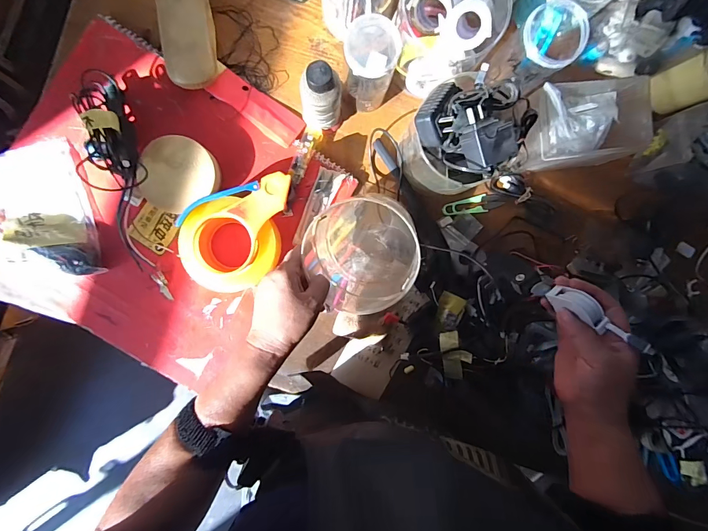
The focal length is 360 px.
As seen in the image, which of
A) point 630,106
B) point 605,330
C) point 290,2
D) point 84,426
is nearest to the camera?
point 605,330

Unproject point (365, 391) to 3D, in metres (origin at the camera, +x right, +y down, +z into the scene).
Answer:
(0.016, 0.182, 0.521)

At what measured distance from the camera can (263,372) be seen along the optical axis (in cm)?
33.5

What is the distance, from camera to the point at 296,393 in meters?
0.527

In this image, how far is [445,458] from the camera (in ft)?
0.862

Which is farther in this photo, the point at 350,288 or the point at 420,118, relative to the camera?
the point at 350,288

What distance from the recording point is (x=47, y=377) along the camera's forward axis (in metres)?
1.325

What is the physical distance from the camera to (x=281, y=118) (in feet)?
1.654

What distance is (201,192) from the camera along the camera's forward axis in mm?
467

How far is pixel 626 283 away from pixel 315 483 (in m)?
0.544

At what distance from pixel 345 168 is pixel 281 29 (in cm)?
21.1

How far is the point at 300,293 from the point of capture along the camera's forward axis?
1.182ft

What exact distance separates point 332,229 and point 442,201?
0.167m

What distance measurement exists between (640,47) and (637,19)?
0.033m

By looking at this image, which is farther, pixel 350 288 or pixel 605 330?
pixel 350 288

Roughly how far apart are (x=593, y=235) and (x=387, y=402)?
0.404m

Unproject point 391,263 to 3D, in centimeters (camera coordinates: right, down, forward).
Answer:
(5.4, -0.3, 52.2)

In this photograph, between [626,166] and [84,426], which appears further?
[84,426]

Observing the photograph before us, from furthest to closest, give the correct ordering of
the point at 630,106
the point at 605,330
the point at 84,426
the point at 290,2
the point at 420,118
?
the point at 84,426 → the point at 290,2 → the point at 630,106 → the point at 420,118 → the point at 605,330

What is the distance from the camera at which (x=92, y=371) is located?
1.347m

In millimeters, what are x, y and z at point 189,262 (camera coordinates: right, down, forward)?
(-204, -4, 446)

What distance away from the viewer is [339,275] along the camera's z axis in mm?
510

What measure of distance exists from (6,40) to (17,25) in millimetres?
69
